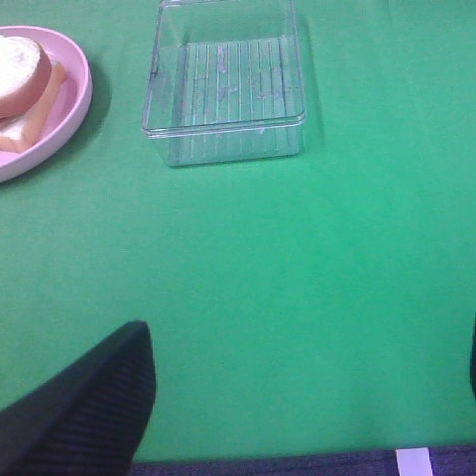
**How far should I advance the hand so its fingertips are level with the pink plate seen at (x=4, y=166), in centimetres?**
30.3 cm or so.

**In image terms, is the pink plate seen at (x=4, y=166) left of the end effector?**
yes

